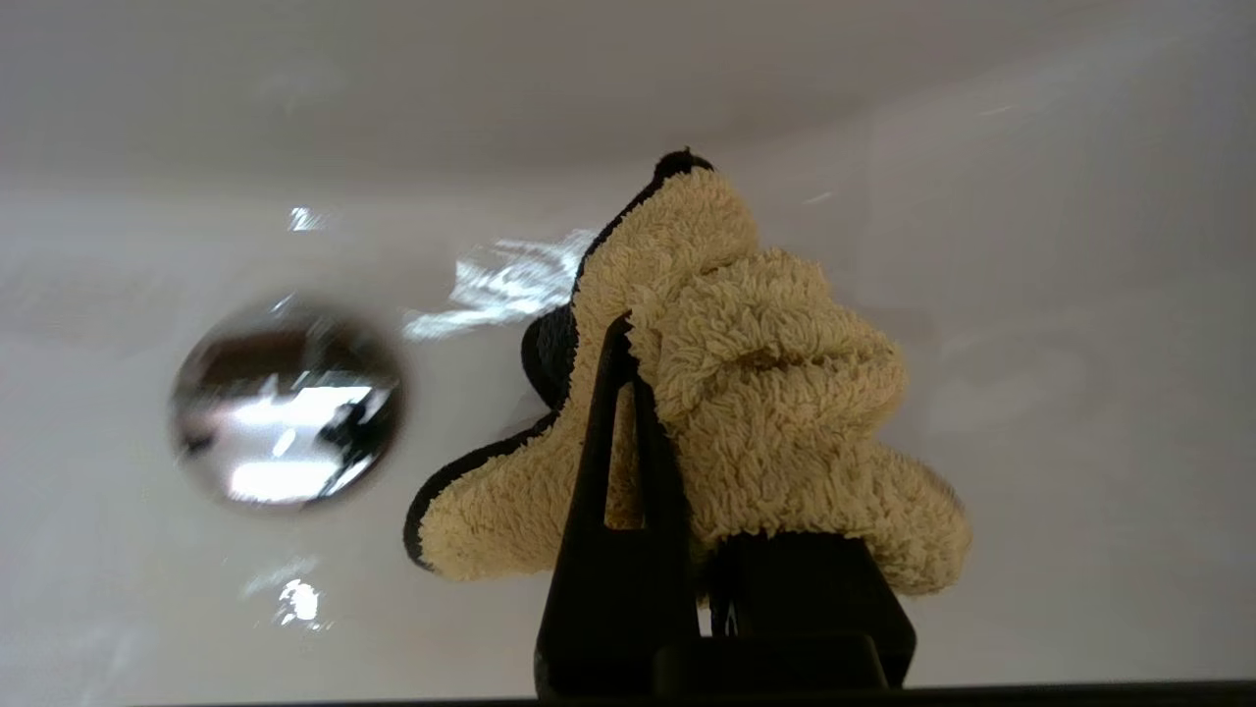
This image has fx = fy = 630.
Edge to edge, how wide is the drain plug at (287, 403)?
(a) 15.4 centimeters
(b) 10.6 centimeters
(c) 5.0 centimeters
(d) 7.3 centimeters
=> d
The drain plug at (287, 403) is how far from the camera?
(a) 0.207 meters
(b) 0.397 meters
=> a
